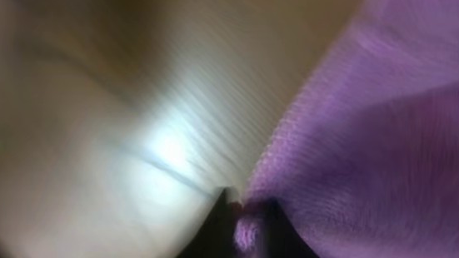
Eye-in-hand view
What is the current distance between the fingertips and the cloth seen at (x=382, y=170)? 10.5 cm
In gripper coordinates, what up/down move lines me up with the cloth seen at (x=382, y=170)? 2.9 cm down
